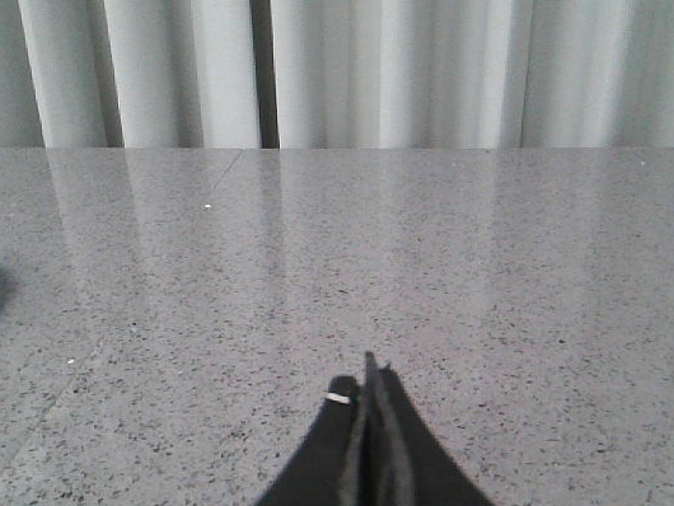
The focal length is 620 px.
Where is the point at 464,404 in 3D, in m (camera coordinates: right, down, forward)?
(0.056, 0.066, 0.272)

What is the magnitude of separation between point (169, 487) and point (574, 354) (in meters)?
0.197

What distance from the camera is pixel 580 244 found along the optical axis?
0.438 meters

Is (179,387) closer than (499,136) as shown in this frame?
Yes

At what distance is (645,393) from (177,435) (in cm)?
20.3

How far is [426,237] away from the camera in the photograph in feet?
1.494

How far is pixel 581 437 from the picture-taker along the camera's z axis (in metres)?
0.251

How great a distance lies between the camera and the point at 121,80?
0.699 metres

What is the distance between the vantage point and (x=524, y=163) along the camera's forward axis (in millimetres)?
651

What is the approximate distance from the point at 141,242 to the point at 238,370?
7.55 inches

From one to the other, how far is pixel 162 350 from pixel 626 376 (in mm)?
224

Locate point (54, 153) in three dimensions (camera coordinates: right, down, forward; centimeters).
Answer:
(-30.8, -10.9, 69.8)

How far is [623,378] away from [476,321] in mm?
79

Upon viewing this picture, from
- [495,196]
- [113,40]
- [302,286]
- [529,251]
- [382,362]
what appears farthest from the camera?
[113,40]

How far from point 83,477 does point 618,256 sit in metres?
0.346

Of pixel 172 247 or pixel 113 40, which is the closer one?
pixel 172 247

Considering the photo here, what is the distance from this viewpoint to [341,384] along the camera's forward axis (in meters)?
0.110

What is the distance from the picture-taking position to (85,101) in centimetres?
71.9

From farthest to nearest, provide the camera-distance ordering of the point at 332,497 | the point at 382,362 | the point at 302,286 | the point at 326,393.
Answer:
the point at 302,286, the point at 382,362, the point at 326,393, the point at 332,497

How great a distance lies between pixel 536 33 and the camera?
66.4cm

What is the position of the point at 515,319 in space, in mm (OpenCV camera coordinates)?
(98, 36, 340)

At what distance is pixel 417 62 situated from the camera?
2.165 ft

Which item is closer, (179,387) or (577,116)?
(179,387)
